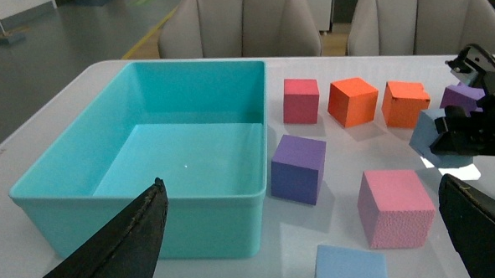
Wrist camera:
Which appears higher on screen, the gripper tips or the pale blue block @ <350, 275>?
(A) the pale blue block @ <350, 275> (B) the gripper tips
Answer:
(B) the gripper tips
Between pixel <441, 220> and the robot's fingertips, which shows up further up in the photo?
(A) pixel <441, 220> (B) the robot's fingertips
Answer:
(B) the robot's fingertips
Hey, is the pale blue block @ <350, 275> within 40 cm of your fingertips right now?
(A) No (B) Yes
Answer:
(B) Yes
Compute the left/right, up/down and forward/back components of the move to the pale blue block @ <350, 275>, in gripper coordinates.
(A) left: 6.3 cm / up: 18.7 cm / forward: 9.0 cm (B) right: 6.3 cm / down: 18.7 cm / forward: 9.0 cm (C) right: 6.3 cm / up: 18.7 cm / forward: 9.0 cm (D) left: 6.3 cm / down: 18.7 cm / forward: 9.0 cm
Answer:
(B) right: 6.3 cm / down: 18.7 cm / forward: 9.0 cm
